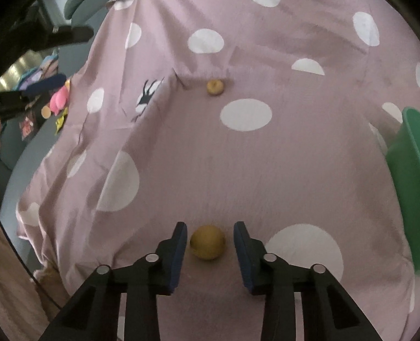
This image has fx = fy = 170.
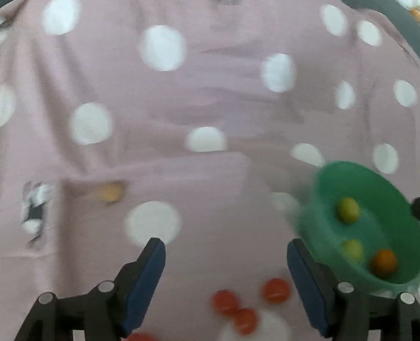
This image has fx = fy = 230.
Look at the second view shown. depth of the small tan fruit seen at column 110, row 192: 0.282 m
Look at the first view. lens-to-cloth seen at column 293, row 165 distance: 0.155 m
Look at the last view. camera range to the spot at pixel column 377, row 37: 0.361 m
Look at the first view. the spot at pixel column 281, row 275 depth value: 0.060 m
